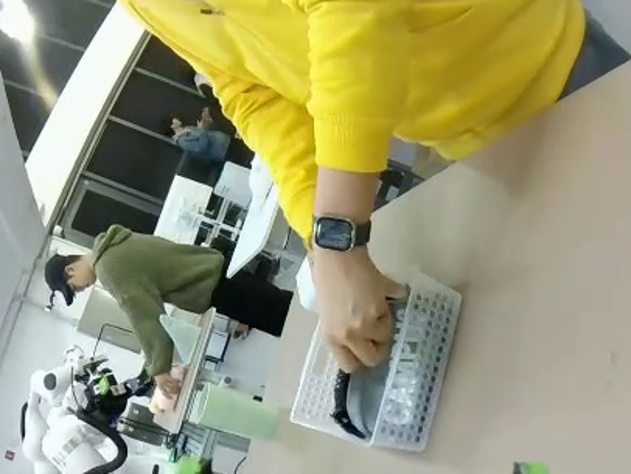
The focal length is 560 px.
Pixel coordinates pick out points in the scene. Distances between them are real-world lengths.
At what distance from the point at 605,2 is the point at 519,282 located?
6.846ft

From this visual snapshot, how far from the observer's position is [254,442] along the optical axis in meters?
1.228

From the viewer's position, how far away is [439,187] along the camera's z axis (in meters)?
0.845

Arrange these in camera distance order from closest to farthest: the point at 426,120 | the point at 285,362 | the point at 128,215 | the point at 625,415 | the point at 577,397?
1. the point at 625,415
2. the point at 577,397
3. the point at 426,120
4. the point at 285,362
5. the point at 128,215

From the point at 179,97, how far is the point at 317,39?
14.797ft

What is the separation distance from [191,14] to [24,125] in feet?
14.043

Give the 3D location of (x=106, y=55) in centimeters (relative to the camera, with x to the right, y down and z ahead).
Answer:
(-180.1, -160.7, 451.9)

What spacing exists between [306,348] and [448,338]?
1.720 ft

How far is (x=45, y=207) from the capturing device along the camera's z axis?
4.501m

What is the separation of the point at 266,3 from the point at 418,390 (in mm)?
490

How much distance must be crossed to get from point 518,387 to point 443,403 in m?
0.126

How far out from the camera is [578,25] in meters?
0.666

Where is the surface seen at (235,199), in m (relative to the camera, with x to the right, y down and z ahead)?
(-0.461, -0.219, 3.235)

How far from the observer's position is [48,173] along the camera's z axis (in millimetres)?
4483

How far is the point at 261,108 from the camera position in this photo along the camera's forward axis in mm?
854

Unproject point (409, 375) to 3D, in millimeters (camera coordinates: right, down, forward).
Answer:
(106, 154, 612)

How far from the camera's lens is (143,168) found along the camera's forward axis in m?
4.753

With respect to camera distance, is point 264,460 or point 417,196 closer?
point 417,196

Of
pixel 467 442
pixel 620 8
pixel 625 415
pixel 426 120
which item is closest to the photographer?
pixel 625 415

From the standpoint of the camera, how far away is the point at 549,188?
0.580 m

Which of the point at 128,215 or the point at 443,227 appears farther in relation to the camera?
the point at 128,215

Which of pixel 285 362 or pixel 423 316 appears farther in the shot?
pixel 285 362

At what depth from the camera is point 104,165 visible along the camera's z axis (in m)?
4.680
